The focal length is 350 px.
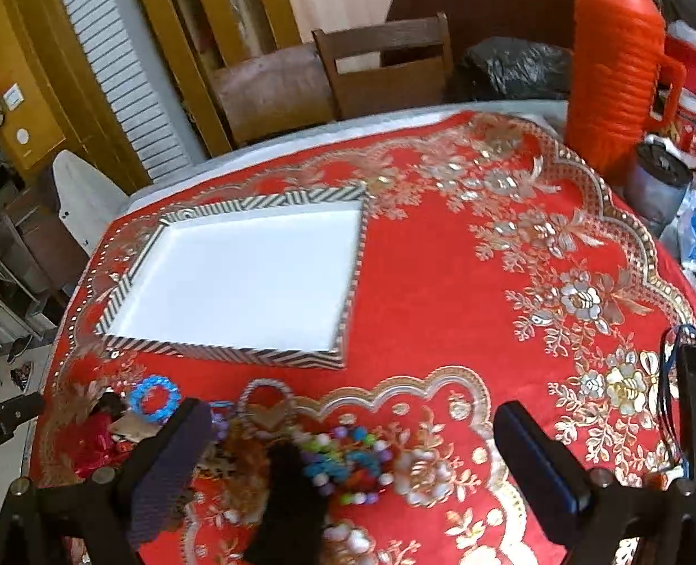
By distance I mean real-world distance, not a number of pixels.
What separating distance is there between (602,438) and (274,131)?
3.716 feet

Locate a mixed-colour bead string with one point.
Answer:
(351,462)

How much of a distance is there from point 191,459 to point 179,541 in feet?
0.763

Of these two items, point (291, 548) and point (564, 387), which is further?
point (564, 387)

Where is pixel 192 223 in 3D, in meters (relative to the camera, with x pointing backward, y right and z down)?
(-0.498, -0.243, -0.095)

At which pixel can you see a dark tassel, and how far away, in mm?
(289, 515), 204 mm

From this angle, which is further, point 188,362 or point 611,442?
point 188,362

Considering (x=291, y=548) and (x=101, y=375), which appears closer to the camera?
(x=291, y=548)

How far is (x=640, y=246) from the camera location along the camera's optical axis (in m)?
0.299

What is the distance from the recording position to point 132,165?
107.9 cm

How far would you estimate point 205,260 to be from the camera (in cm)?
44.0

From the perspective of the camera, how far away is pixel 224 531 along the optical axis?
0.715 ft

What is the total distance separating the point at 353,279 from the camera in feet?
1.160

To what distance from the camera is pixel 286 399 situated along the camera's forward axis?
0.292m

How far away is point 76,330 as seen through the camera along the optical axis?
422 millimetres

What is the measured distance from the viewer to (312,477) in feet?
0.709

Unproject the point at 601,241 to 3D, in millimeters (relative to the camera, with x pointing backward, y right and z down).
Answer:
(-333, 307, -55)

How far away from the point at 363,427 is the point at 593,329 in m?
0.236

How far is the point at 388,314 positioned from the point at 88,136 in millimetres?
1256
